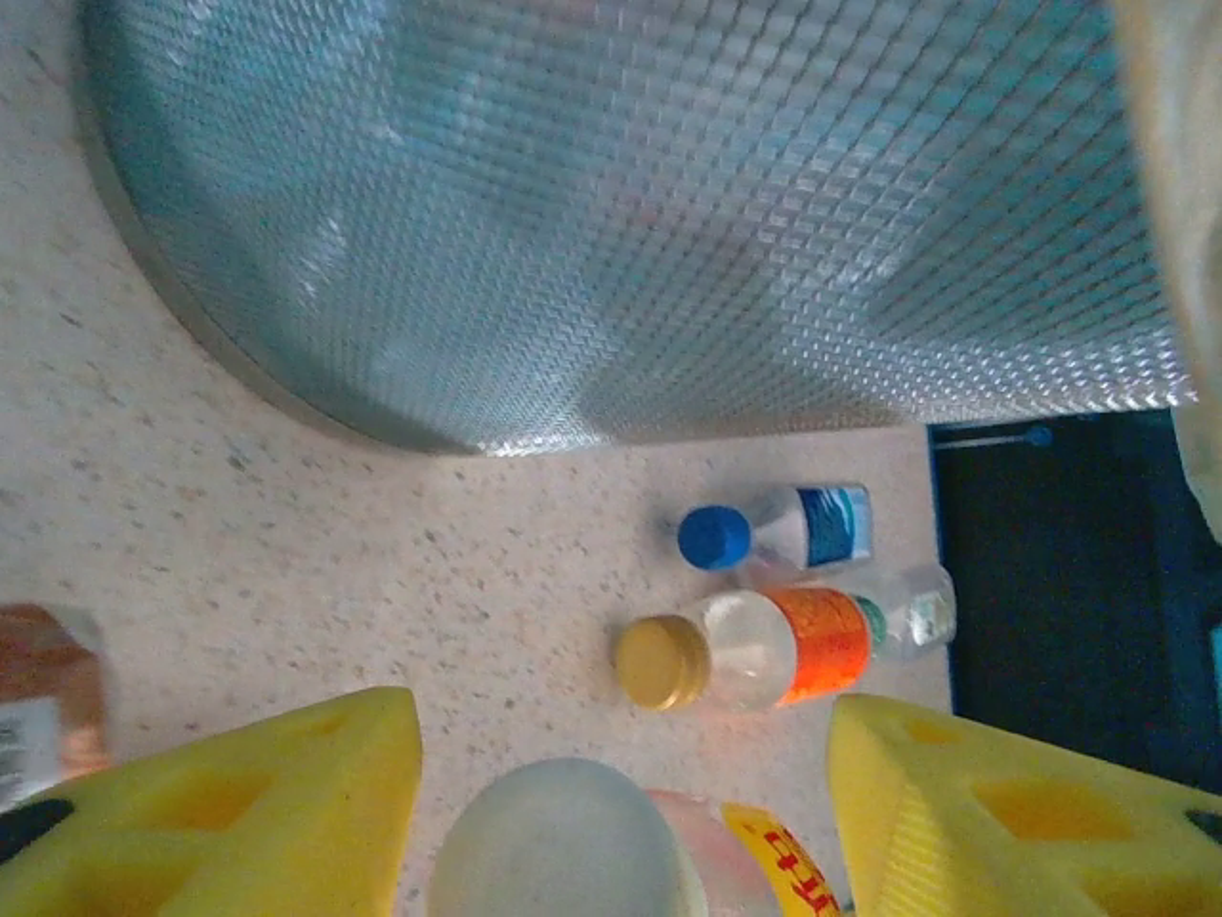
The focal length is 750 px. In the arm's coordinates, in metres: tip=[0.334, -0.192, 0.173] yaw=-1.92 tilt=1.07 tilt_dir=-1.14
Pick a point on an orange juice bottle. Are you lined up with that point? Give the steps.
Orange juice bottle: at (787, 644)
Going straight down, the gripper lands at: (139, 660)
Offset right in the picture ~ 0.253 m
Offset up in the picture ~ -0.004 m
Picture right, in the arm's axes = (cos(yaw), sin(yaw)) = (cos(-1.92), sin(-1.92)) = (-0.342, -0.940)
Picture up, in the arm's axes = (-sin(yaw), cos(yaw)) = (0.940, -0.342)
Move = offset right * picture right + offset up * picture up = 0.253 * (-0.342, -0.940) + (-0.004) * (0.940, -0.342) = (-0.090, -0.236) m
Target = tip + move = (0.334, -0.192) + (-0.090, -0.236) = (0.244, -0.428) m
Length of the move = sqrt((-0.090)**2 + (-0.236)**2) = 0.253 m
Lined up (within 0.02 m)? 0.253 >= 0.02, so no
